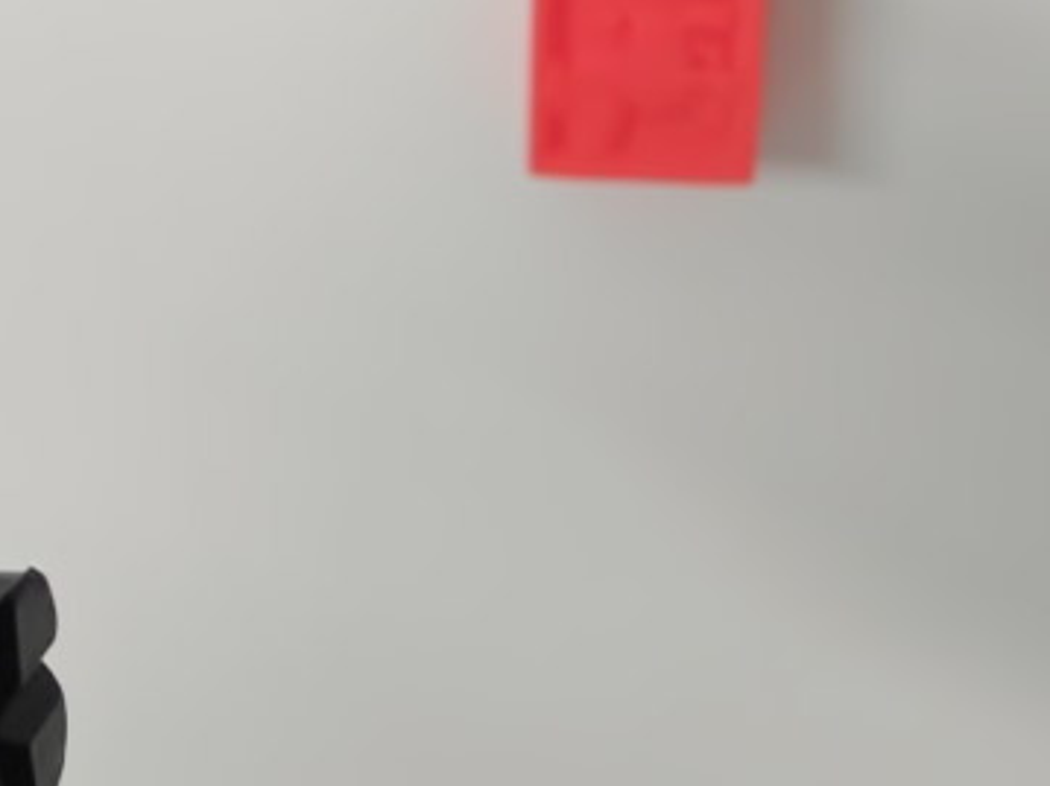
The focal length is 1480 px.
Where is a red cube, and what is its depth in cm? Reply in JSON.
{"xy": [647, 18], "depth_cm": 34.3}
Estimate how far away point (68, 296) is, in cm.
41.5
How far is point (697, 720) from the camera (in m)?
0.45
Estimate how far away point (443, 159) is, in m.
0.40
